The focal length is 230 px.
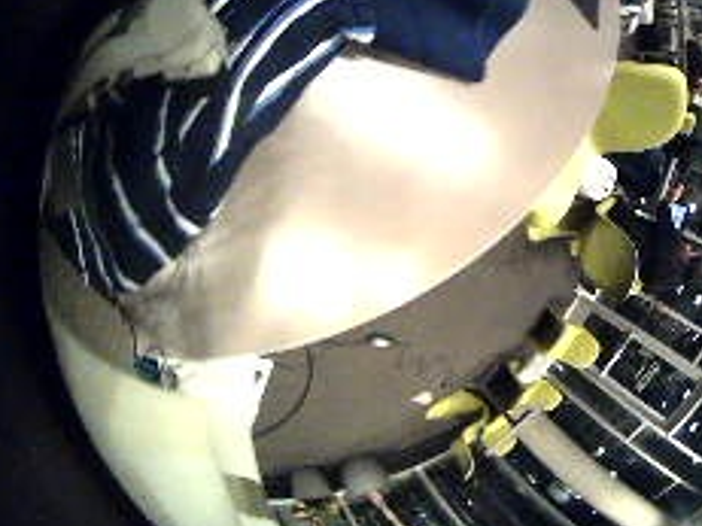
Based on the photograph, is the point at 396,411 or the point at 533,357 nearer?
the point at 396,411

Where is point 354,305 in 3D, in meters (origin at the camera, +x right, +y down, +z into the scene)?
(0.001, 0.033, 0.182)

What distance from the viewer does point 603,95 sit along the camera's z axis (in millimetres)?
116

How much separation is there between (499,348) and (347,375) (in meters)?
1.61

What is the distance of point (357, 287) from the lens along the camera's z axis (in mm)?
174

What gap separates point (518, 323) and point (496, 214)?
2.35m

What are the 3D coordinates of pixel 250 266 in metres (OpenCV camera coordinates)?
(-0.063, 0.003, 0.148)

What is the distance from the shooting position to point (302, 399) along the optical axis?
0.48 metres

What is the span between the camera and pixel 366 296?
0.592 feet

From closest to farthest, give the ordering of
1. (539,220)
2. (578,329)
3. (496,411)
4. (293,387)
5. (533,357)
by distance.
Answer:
(539,220) < (293,387) < (578,329) < (496,411) < (533,357)

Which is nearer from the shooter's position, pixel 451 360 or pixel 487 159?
pixel 487 159

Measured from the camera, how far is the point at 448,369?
1.81 metres

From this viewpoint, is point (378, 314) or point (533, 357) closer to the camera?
point (378, 314)

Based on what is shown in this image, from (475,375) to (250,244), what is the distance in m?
2.66

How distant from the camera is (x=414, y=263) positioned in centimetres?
17.6

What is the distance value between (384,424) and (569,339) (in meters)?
2.18

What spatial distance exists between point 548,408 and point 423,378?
1.94 m

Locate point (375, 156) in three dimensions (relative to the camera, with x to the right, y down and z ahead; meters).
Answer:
(0.011, -0.063, 0.129)

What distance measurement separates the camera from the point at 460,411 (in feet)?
6.63

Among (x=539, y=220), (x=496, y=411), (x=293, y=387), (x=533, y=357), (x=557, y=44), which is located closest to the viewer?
(x=557, y=44)

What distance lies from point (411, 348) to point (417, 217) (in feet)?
4.97

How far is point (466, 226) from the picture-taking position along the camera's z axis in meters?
0.17

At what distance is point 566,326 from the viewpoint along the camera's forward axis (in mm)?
1625
